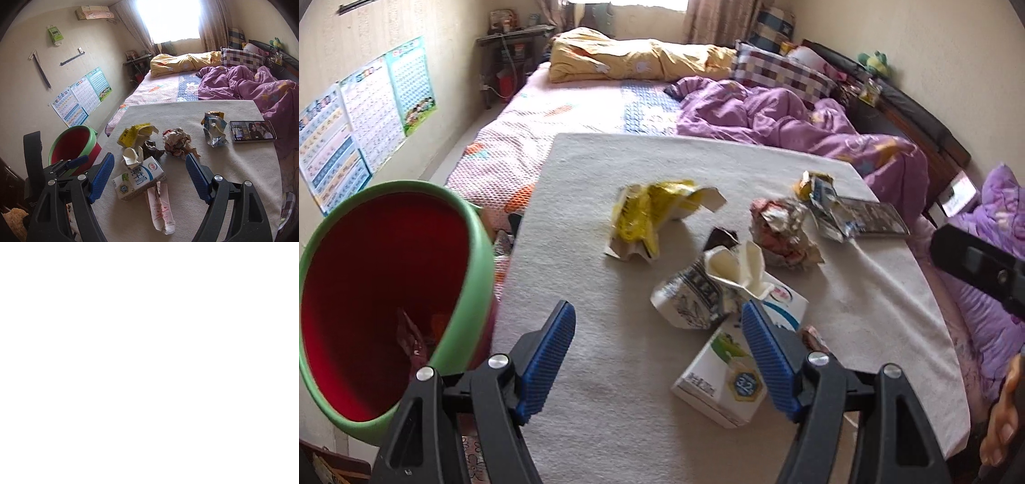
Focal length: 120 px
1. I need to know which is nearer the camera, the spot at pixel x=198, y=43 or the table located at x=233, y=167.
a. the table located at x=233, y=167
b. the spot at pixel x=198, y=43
a
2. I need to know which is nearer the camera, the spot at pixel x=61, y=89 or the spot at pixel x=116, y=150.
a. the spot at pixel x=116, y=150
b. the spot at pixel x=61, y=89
a
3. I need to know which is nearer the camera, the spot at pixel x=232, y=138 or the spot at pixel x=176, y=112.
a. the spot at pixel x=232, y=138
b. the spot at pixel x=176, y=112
a
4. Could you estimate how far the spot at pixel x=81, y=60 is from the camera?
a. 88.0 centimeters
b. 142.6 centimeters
b
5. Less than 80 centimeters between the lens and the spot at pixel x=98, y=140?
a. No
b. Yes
a
